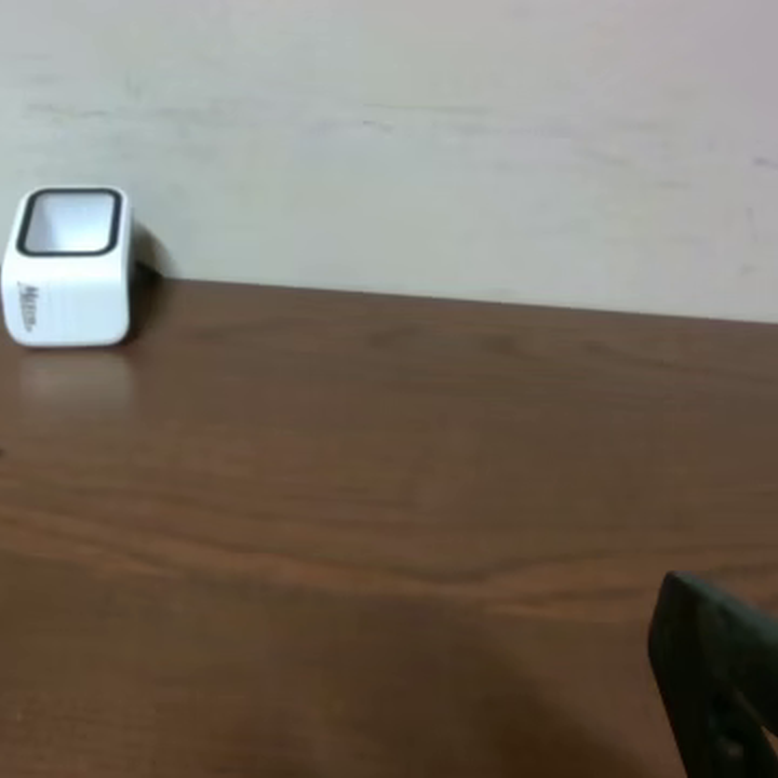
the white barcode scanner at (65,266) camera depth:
477 mm
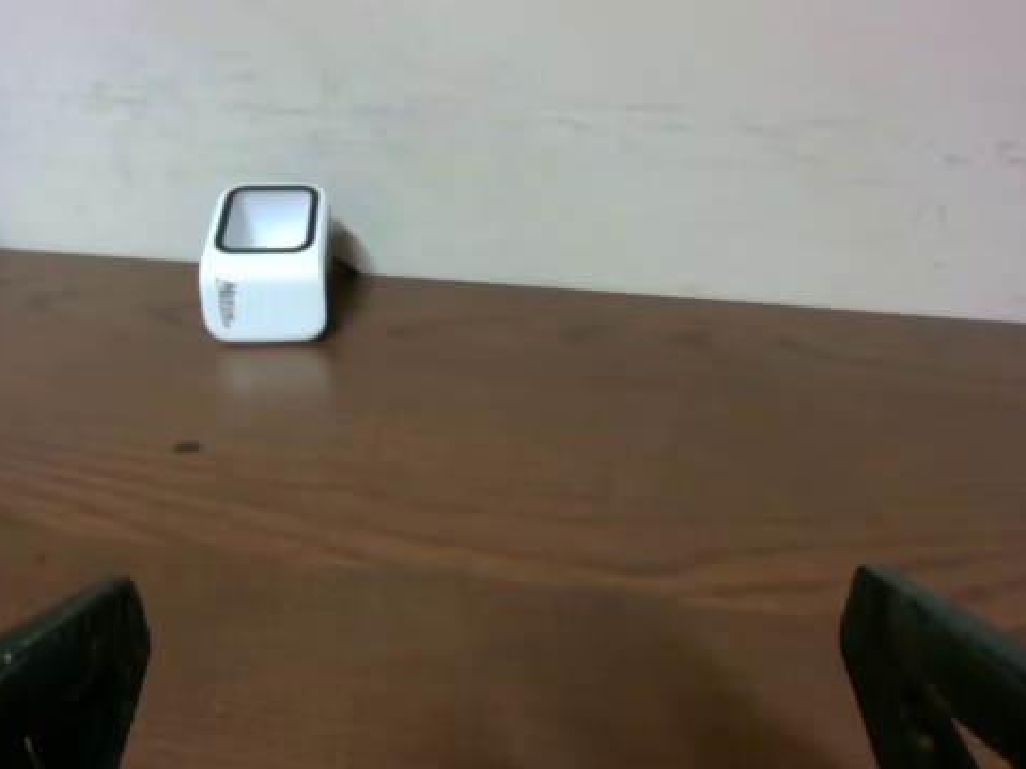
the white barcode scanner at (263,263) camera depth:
477 mm
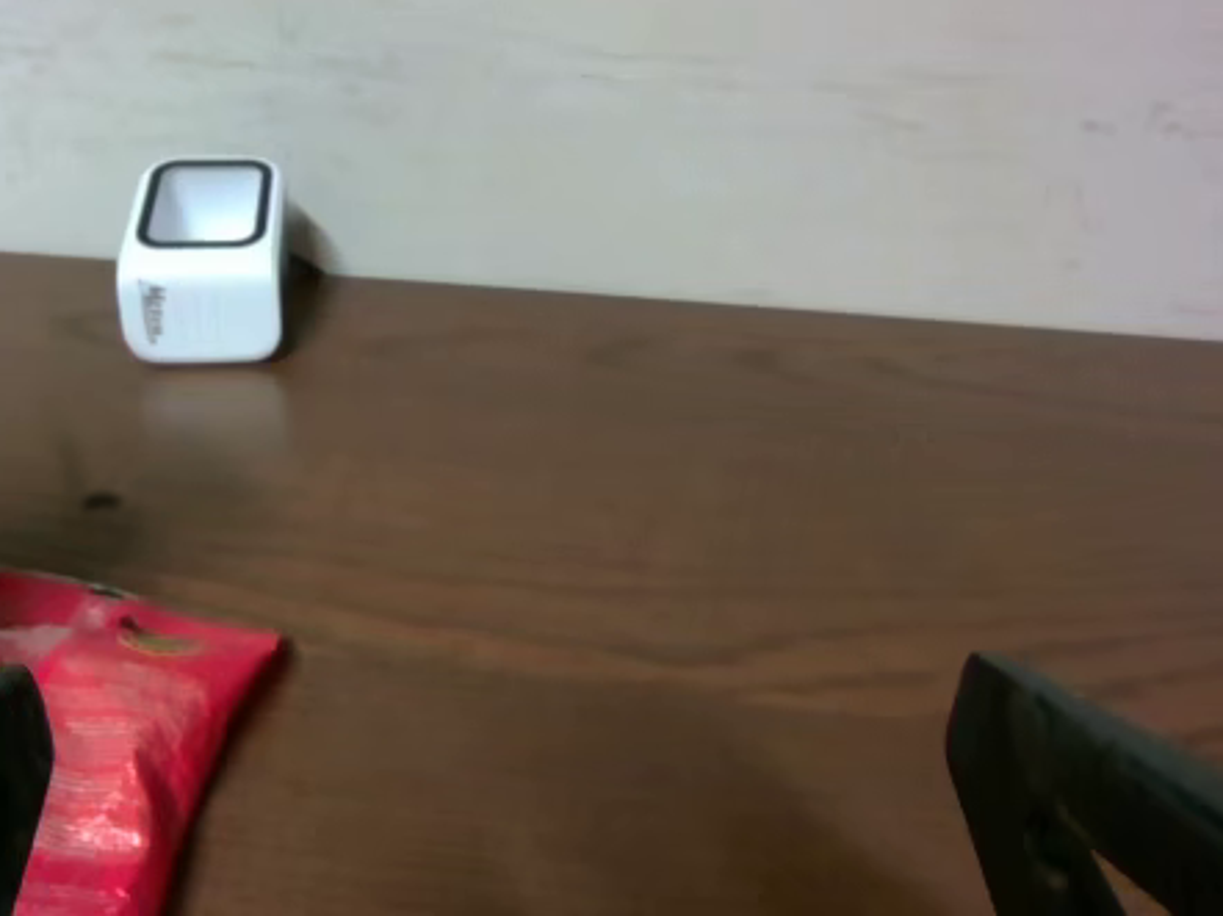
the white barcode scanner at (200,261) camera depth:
478 mm
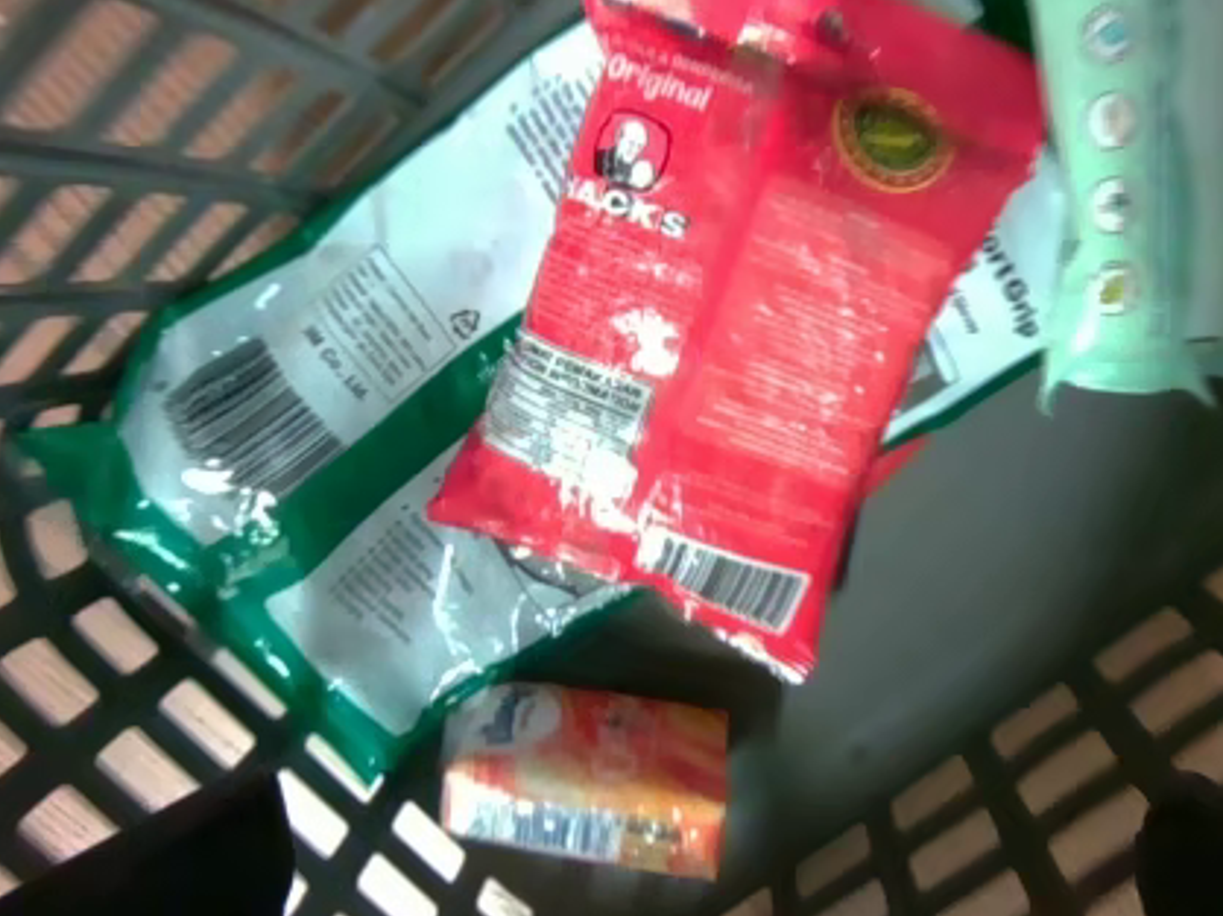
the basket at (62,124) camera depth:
156 mm
